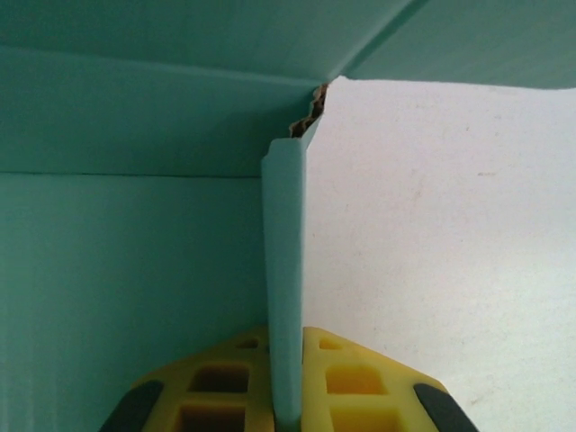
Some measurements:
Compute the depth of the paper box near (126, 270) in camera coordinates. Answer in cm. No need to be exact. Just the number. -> 9
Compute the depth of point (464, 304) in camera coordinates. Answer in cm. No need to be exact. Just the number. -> 12
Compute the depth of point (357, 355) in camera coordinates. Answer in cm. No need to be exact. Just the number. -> 7
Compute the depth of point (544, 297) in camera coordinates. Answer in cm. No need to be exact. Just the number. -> 13
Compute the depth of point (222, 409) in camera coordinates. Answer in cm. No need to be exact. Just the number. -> 6
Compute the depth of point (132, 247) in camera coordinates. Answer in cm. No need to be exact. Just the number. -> 9
